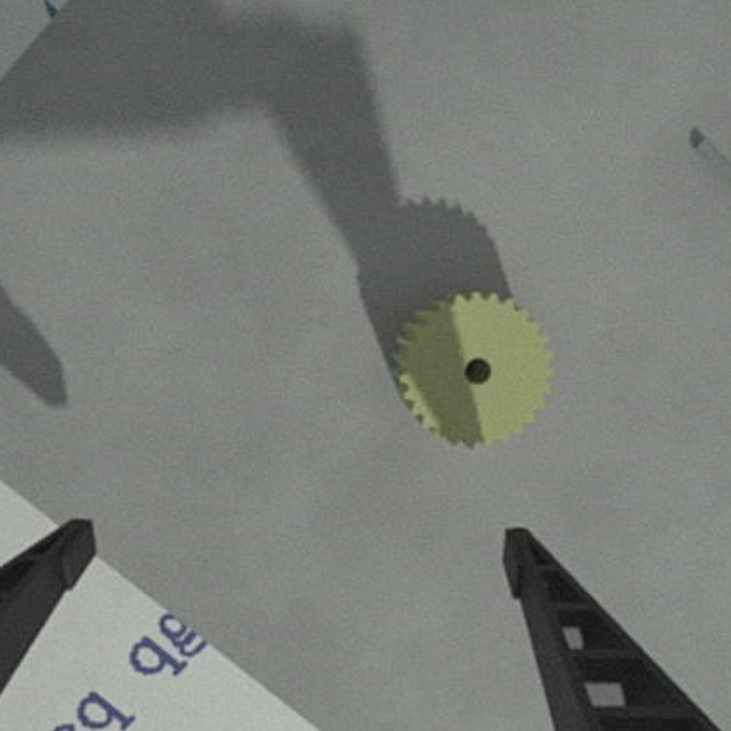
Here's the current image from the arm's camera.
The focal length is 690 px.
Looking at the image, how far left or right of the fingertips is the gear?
2.1 inches to the right
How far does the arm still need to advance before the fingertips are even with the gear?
1.0 inches
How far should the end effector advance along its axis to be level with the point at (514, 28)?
2.8 inches
